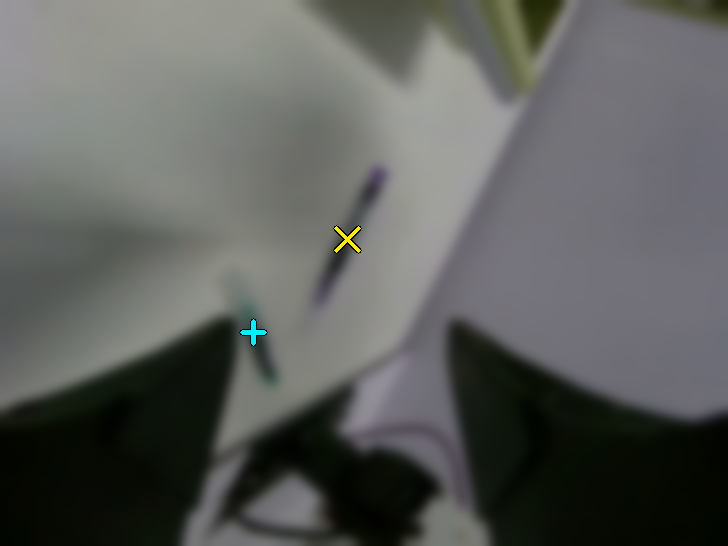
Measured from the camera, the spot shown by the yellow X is 33.5 centimeters away.
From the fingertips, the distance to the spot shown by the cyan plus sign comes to 15.5 centimeters.
